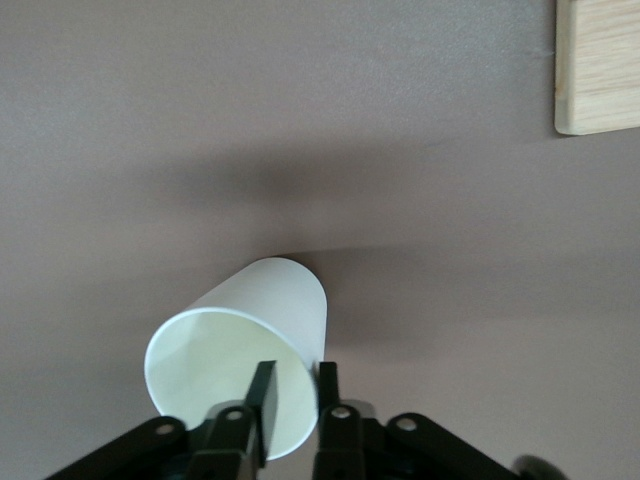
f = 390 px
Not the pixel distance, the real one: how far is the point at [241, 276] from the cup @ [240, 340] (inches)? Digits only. 1.8
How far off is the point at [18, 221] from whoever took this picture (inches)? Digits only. 9.3
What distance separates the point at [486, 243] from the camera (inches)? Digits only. 8.3
